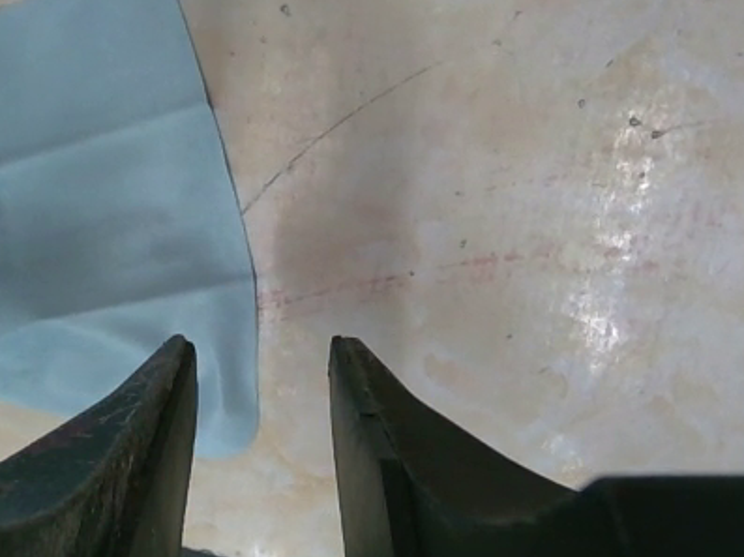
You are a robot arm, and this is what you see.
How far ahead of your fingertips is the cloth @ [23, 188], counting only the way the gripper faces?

About 2.5 inches.

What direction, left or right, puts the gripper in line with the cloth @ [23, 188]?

Left.

